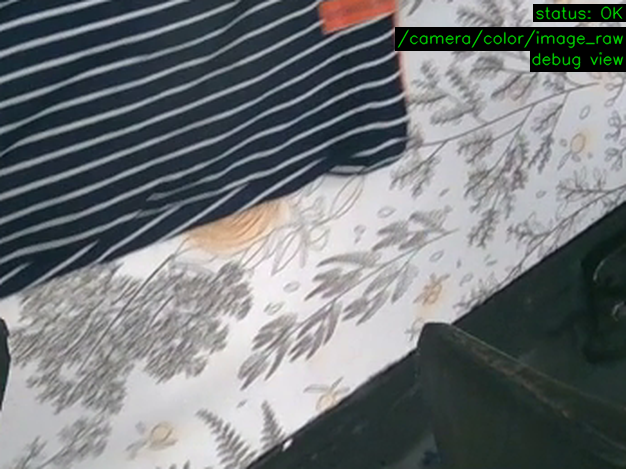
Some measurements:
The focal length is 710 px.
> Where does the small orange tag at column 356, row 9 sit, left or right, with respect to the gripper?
right
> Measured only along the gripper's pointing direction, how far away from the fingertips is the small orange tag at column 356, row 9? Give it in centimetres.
12.8 cm
